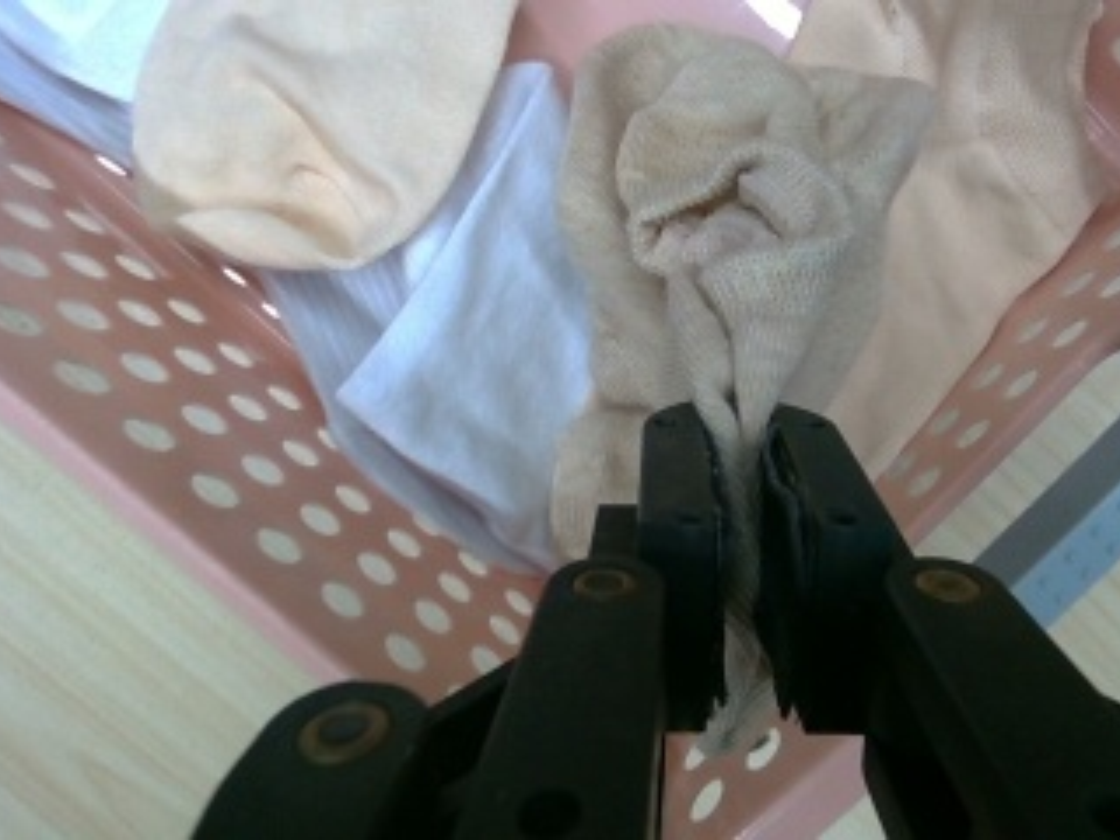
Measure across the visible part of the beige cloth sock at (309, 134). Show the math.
Physical size ≈ 7.9 cm
Opposite edges: (134, 134), (470, 134)
Size in the image = 470 − 134 = 336 px
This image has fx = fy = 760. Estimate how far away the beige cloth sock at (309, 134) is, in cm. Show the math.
Depth = focal length × physical size / size in the image = 760 × 7.9 / 336 = 17.9 cm
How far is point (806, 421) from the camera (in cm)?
10.7
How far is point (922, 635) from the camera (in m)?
0.064
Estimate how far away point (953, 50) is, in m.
0.181
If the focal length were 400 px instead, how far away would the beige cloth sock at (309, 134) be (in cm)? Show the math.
Depth = focal length × physical size / size in the image = 400 × 7.9 / 336 = 9.4 cm
